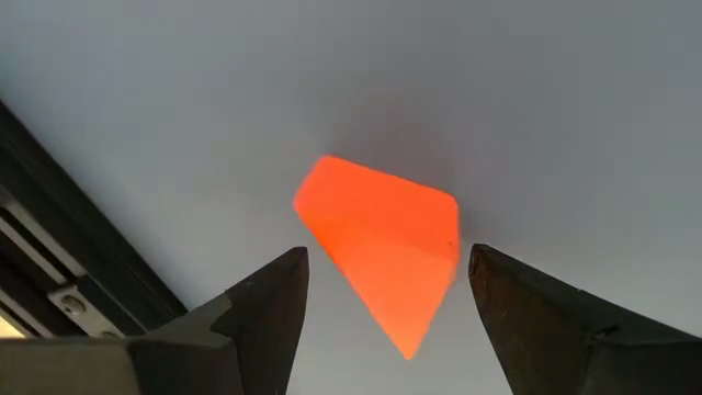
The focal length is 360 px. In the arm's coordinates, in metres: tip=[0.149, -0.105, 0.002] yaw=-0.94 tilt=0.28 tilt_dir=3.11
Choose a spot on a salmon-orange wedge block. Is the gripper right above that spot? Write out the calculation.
Salmon-orange wedge block: at (384, 247)
Spot straight below the gripper: (386, 262)
Offset right in the image ~ 0.000 m
Offset up in the image ~ 0.016 m
Image right, in the arm's axes = (cos(yaw), sin(yaw)) = (cos(-0.94), sin(-0.94)) = (0.590, -0.808)
Image up, in the arm's axes = (-sin(yaw), cos(yaw)) = (0.808, 0.590)
Move = offset right * image right + offset up * image up = 0.000 * (0.590, -0.808) + 0.016 * (0.808, 0.590) = (0.013, 0.009) m
New position = tip + move = (0.149, -0.105) + (0.013, 0.009) = (0.162, -0.096) m
Distance to move = sqrt(0.013**2 + 0.009**2) = 0.016 m
Lined up (within 0.02 m)? 0.016 < 0.02, so yes
